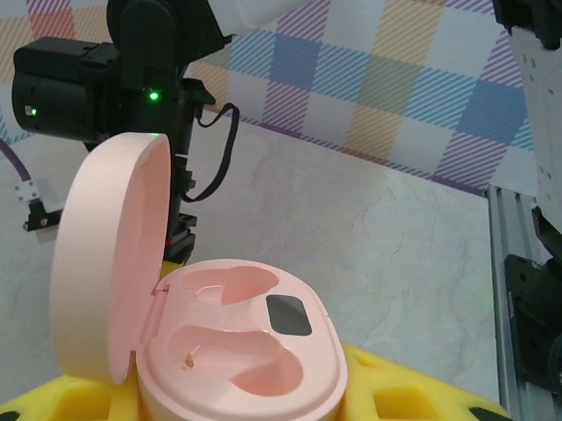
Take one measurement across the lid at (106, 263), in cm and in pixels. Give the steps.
Real span ≈ 4.1 cm
Edge pixels: (88, 377), (127, 133)
Span in pixels = √((127 − 88)² + (377 − 133)²) = 247 px
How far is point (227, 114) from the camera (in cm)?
80.2
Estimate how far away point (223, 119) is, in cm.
77.4
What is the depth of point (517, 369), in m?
0.374
